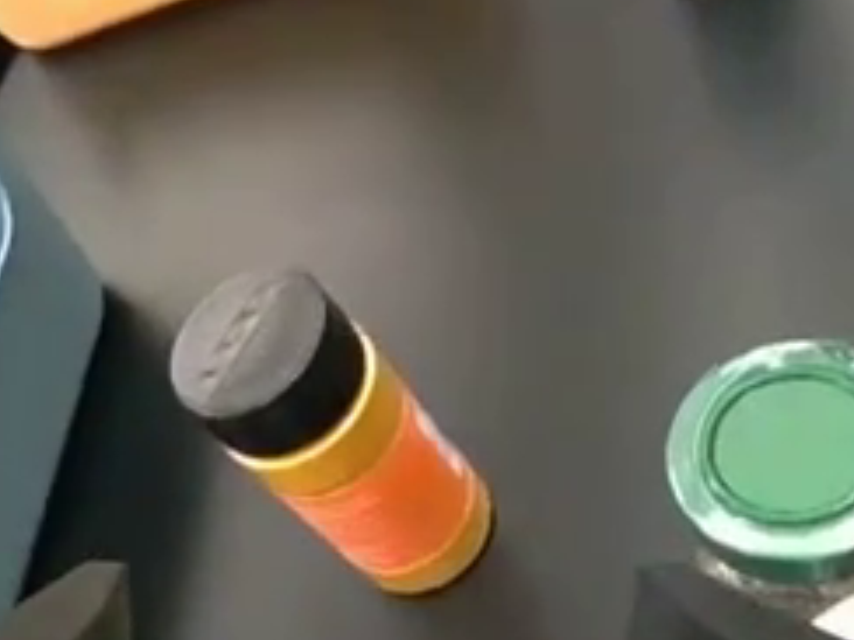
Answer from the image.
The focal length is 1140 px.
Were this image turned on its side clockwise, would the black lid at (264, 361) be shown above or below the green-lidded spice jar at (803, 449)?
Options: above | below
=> above
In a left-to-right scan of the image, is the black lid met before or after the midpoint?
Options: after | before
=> before
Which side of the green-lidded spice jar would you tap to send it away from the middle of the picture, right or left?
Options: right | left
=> left
